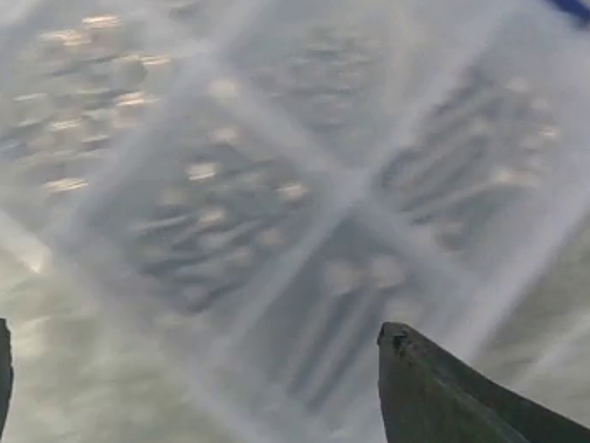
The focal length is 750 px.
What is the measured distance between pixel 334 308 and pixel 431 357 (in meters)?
0.11

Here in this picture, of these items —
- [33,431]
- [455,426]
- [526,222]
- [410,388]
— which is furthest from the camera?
[526,222]

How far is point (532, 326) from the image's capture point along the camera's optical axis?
9.49 inches

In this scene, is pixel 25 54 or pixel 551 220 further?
pixel 551 220

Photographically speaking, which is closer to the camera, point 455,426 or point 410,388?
point 455,426

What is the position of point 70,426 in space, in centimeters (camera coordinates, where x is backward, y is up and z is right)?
(-21.6, -6.1, -6.7)

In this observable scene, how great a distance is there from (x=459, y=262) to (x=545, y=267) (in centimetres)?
2.8

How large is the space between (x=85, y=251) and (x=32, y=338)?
0.099ft

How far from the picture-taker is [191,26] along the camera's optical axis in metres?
0.23

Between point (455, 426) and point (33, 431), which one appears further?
point (33, 431)

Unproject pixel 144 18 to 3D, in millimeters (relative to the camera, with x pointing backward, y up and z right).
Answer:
(-225, 61, -46)

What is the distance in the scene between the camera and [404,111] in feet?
0.78

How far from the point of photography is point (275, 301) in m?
0.23

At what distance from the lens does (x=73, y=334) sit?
0.712 ft

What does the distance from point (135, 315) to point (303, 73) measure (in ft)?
0.29

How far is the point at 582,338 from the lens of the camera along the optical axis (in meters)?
0.24

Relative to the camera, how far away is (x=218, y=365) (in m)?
0.22

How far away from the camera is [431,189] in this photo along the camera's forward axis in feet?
0.78

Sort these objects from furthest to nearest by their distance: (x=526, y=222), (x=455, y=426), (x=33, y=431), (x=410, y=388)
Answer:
(x=526, y=222)
(x=33, y=431)
(x=410, y=388)
(x=455, y=426)

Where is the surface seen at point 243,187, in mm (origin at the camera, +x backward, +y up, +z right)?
(-228, 10, -16)

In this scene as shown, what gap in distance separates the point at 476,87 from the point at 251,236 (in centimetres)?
8.4

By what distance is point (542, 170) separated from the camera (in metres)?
0.24
